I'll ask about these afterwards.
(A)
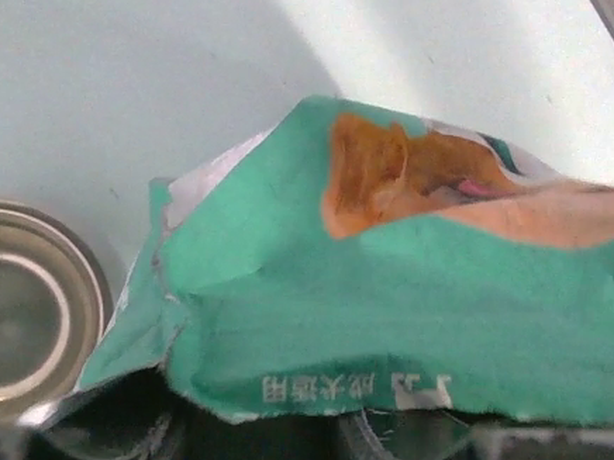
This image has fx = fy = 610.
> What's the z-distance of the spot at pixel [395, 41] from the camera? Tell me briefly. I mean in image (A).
Its depth is about 497 mm.
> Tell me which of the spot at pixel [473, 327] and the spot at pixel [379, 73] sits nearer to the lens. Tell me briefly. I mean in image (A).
The spot at pixel [473, 327] sits closer.
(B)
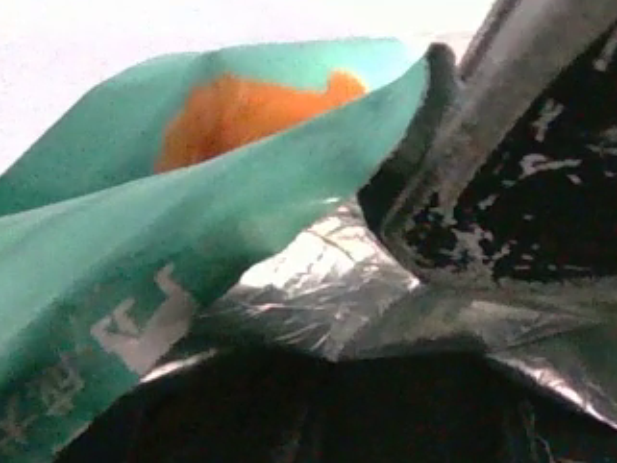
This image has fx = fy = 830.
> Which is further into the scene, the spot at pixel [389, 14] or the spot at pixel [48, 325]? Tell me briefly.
the spot at pixel [389, 14]
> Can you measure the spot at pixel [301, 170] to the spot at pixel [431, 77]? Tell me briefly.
Roughly 16 mm.
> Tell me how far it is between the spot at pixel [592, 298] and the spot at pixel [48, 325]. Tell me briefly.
Straight line: 52 mm.
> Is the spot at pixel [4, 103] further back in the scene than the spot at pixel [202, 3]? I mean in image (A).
No
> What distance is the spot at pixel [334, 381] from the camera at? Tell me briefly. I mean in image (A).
That's 83 mm.
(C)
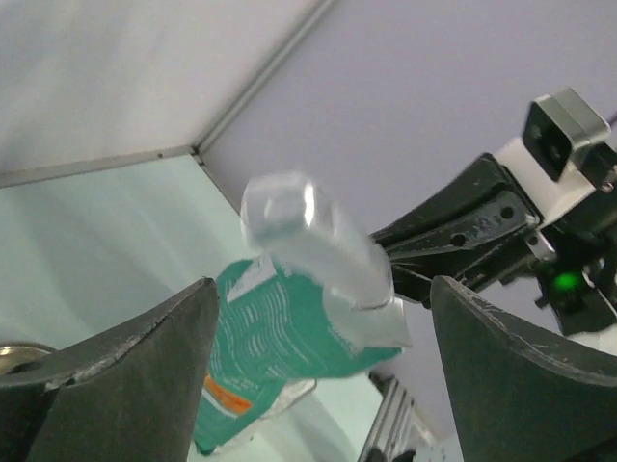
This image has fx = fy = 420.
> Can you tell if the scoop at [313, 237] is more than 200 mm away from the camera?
No
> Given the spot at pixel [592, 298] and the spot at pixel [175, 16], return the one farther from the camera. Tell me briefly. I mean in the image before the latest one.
The spot at pixel [175, 16] is more distant.
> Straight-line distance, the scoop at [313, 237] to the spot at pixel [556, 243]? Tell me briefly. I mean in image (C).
Around 270 mm, point to point.
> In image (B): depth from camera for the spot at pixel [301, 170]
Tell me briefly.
The camera is 80 mm from the spot at pixel [301, 170].
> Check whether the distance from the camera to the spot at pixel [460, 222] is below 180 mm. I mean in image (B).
Yes
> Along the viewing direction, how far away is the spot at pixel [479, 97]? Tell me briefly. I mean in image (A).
It's 513 mm away.
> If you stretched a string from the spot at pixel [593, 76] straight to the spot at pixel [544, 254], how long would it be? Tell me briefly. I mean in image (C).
Estimated: 592 mm.
